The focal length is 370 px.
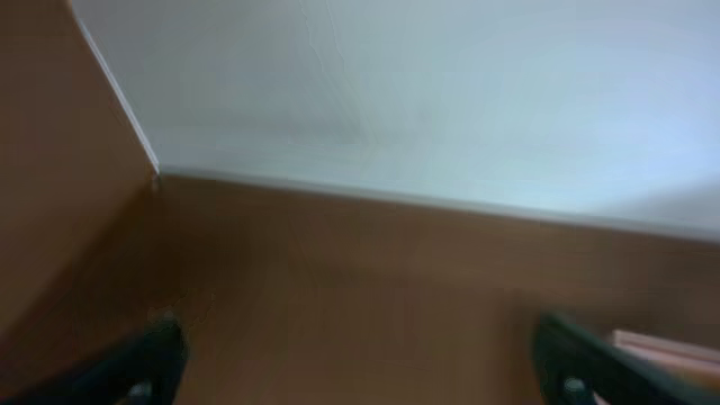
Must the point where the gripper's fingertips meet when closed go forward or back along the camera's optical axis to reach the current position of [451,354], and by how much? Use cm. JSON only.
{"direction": "forward", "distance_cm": 35.2}

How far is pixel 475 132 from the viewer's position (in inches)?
20.49

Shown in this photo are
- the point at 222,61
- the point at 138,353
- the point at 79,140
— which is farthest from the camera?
the point at 79,140

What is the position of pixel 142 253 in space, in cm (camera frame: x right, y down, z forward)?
(-35.7, 8.2, 59.2)

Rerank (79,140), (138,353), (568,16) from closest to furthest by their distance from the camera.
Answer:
1. (138,353)
2. (568,16)
3. (79,140)

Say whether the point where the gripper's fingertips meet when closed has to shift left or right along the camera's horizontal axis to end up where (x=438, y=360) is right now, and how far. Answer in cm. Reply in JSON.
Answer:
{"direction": "right", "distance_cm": 9.5}

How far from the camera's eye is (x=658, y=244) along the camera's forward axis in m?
0.546

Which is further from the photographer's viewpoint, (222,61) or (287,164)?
(287,164)

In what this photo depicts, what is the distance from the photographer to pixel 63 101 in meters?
0.544

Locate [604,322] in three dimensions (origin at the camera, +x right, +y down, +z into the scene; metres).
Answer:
(0.313, 0.153, 0.464)

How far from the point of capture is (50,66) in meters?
0.519

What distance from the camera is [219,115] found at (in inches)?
24.09

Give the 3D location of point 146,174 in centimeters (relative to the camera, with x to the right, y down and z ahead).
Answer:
(-42.0, -5.6, 71.2)

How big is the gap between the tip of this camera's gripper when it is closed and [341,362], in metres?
0.388

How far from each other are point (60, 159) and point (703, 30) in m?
0.841

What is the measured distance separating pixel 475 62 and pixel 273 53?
0.273 metres

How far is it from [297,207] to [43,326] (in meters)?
0.397

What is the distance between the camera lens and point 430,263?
0.546m

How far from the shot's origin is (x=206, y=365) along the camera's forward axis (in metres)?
0.452

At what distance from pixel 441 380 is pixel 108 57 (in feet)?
2.260

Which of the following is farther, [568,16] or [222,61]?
[222,61]

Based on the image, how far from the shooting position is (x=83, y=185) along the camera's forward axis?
0.593 metres

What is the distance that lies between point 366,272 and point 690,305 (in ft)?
1.412

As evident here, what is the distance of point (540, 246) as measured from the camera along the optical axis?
21.95 inches

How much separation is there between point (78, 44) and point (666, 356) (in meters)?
0.842

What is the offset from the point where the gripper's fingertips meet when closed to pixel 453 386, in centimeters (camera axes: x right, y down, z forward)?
(10.8, 17.8, 32.5)

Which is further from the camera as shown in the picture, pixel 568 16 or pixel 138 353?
pixel 568 16
